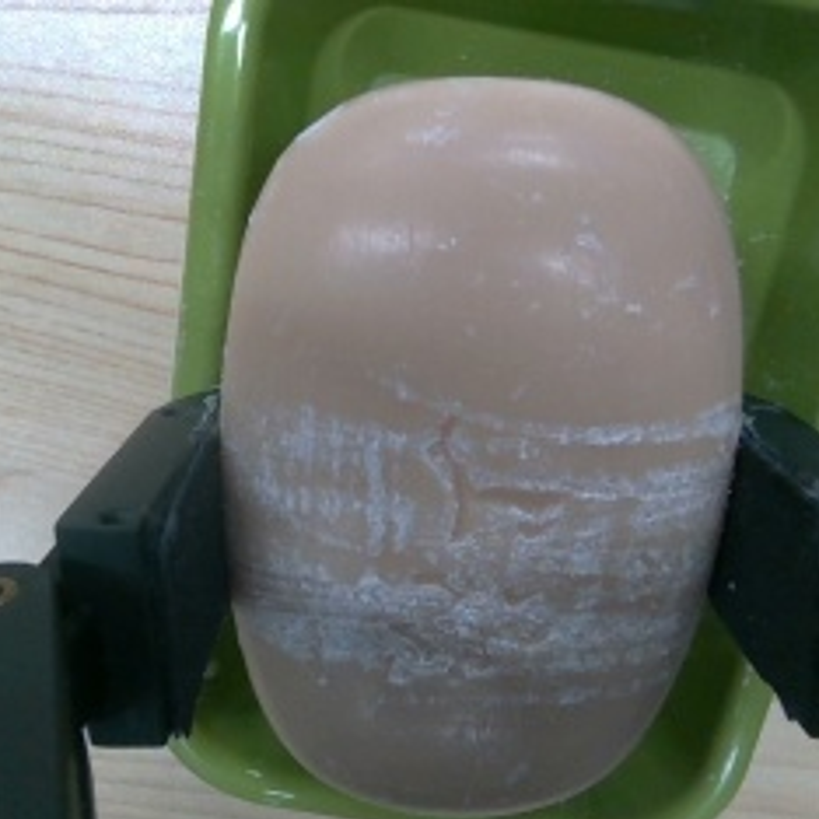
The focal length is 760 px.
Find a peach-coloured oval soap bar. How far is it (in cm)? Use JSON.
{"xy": [484, 344], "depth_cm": 5.9}
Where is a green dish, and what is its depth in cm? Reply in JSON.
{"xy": [803, 89], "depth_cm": 9.9}
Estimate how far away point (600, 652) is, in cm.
7.0
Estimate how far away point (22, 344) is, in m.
0.13
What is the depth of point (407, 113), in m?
0.06
